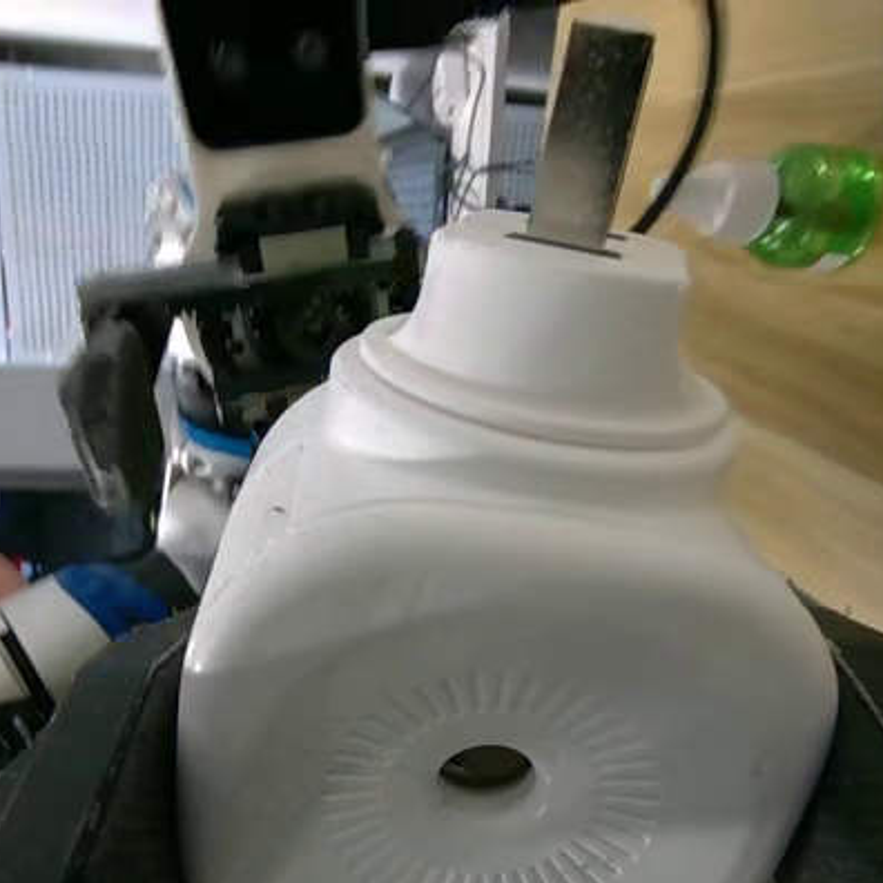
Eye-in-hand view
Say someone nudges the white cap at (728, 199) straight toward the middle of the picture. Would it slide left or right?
left
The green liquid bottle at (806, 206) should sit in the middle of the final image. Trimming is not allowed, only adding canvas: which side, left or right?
right
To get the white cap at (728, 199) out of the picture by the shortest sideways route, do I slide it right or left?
right
